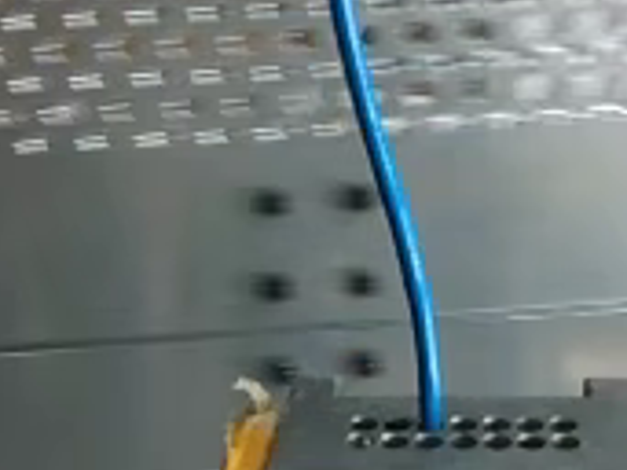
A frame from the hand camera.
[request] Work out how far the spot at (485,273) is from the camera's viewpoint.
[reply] 0.389 m.
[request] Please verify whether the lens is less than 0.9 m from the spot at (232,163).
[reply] Yep.
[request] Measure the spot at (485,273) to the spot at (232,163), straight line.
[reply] 0.096 m.
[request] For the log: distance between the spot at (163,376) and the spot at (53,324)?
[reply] 0.041 m.
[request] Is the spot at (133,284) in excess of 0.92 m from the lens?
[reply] Nope.
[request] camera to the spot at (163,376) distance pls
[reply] 0.399 m.
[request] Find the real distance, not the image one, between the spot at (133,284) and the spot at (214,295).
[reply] 0.028 m.
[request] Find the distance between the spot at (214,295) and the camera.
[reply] 0.394 m.
